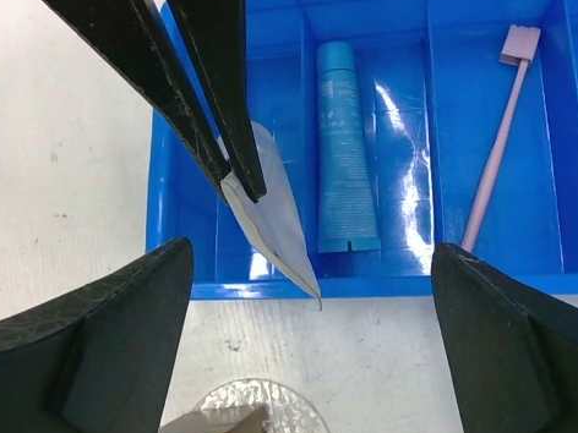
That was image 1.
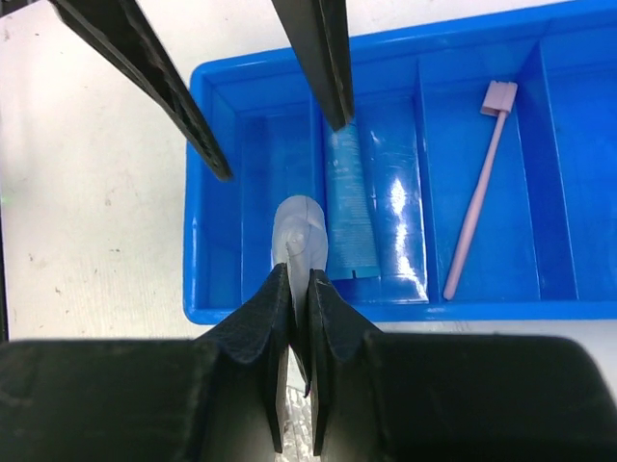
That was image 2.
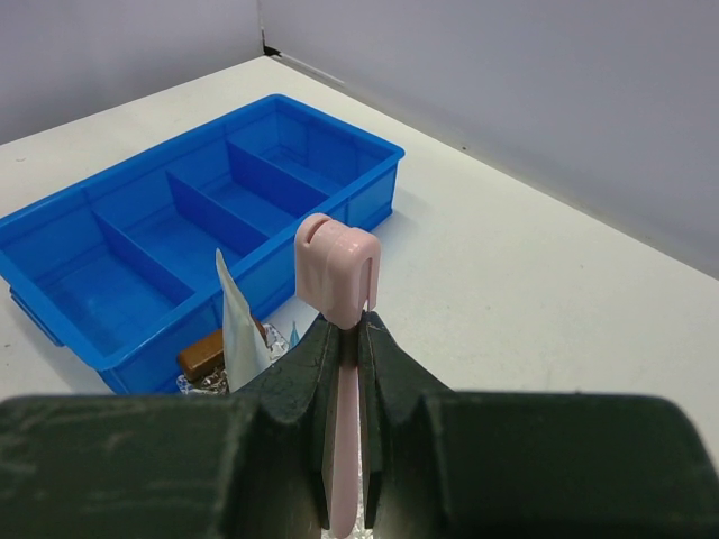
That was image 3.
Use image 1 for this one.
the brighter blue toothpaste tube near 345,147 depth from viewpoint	325 millimetres.
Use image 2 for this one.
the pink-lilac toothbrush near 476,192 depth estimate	297 millimetres.
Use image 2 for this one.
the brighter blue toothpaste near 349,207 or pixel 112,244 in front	The brighter blue toothpaste near 349,207.
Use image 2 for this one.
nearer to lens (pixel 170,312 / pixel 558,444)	Pixel 558,444.
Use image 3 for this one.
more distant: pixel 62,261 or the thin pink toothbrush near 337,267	Pixel 62,261.
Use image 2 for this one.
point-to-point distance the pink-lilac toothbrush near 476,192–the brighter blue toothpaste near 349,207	100 millimetres.
